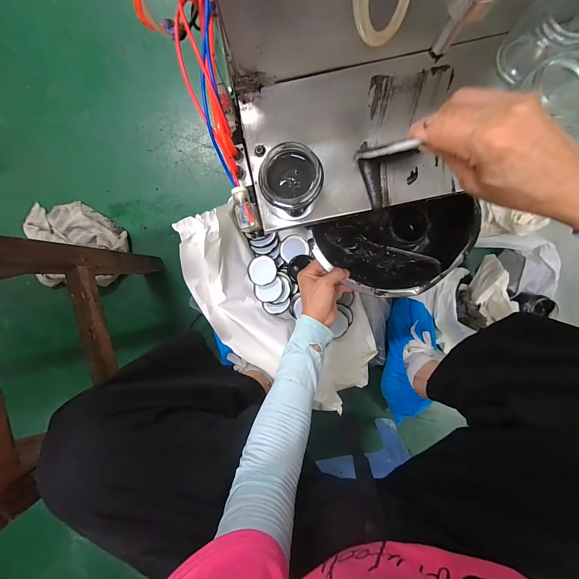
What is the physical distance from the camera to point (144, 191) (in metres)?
0.670

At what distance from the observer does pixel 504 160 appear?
0.624 feet

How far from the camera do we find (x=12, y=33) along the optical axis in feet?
2.081

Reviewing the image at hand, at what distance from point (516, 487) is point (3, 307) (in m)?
0.954

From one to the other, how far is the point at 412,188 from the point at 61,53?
83.5 cm

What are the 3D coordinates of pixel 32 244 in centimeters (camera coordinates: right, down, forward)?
(-28.7, -5.0, 31.4)

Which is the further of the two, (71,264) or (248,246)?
(248,246)

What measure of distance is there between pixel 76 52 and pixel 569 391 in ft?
3.537

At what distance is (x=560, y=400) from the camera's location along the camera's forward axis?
330 mm

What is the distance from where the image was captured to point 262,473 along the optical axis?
30.6 cm

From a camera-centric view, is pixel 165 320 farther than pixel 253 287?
Yes

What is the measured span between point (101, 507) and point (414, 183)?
17.63 inches

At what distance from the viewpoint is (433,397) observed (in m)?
0.499

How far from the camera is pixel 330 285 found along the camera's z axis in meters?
0.385

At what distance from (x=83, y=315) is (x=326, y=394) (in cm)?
44.0

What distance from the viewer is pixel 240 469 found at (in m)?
0.317

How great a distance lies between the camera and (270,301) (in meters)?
0.606

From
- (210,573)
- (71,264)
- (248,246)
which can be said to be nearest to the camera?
(210,573)

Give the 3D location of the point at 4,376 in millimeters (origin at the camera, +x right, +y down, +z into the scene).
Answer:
(-614, 186, 607)

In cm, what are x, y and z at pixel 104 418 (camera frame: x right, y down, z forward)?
(-16.0, 11.2, 24.4)

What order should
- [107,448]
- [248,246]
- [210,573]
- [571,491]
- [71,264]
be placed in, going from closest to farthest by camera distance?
[210,573] → [107,448] → [571,491] → [71,264] → [248,246]

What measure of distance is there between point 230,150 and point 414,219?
0.311 meters

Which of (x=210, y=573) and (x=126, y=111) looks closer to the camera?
(x=210, y=573)
